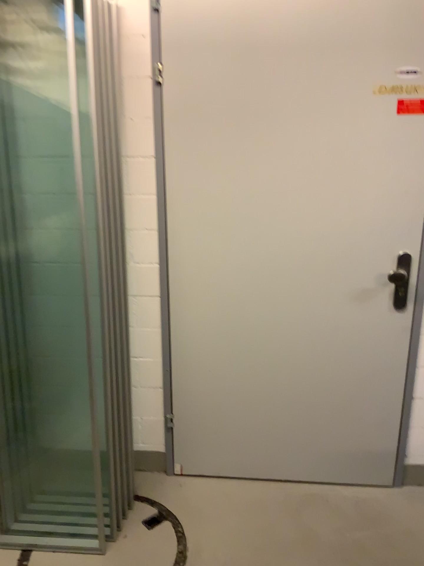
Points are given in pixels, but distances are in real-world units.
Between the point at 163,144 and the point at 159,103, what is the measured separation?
5.9 inches

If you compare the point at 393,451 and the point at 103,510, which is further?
the point at 393,451

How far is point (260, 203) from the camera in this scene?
191cm

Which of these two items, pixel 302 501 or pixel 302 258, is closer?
pixel 302 258

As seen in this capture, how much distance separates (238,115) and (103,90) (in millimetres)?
509

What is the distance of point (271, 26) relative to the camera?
1724 millimetres

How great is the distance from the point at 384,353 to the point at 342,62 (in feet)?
3.89

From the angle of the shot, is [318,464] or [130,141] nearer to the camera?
[130,141]

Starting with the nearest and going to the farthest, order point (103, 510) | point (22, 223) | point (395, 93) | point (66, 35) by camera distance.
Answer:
point (66, 35)
point (395, 93)
point (103, 510)
point (22, 223)

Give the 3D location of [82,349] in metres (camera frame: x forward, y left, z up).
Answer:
(2.18, 0.60, -0.33)

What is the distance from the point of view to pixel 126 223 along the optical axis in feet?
6.43

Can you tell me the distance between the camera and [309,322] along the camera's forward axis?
6.64 ft

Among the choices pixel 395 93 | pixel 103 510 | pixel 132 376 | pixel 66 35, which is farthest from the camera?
pixel 132 376

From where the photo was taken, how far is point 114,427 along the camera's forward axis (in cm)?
189

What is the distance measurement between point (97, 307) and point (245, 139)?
2.81 ft

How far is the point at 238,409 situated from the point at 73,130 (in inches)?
54.0

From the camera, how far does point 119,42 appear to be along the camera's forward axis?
5.91ft

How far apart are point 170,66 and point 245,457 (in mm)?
1737

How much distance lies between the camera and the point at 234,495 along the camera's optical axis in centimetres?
213

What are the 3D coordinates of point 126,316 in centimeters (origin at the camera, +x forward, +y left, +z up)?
(198, 36, -17)

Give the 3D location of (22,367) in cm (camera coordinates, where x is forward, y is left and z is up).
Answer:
(207, 83, -39)

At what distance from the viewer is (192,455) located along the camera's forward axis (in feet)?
7.40

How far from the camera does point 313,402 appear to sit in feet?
6.96
